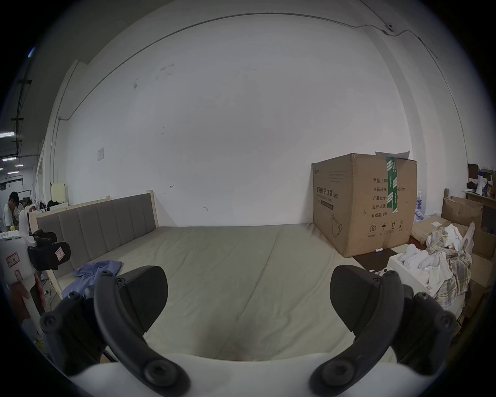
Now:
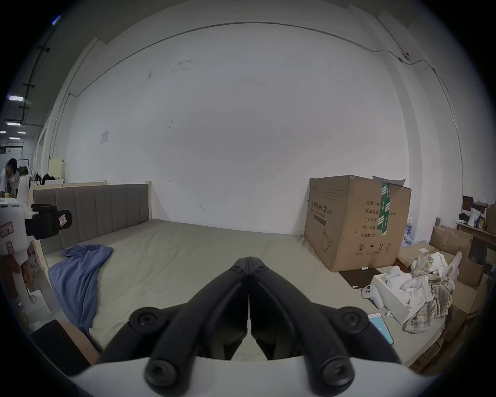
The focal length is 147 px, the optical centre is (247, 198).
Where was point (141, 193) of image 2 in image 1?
[144, 203]
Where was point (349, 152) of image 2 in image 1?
[348, 131]
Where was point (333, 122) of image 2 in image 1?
[326, 102]
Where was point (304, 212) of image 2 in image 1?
[310, 198]
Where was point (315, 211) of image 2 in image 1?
[321, 196]
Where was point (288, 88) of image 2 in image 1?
[275, 75]
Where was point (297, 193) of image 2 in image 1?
[300, 180]
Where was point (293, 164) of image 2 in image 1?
[292, 151]
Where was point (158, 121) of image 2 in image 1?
[150, 129]
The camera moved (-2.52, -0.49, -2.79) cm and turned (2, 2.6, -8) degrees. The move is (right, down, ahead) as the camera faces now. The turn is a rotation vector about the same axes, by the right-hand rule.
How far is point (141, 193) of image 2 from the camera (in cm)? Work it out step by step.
Match in image 1: (144, 203)
Lens distortion: too large to triangulate
Depth by eye ~ 113.7 cm
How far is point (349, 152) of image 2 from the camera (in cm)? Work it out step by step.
Match in image 1: (348, 131)
Lens distortion: too large to triangulate
Depth by eye ~ 110.8 cm
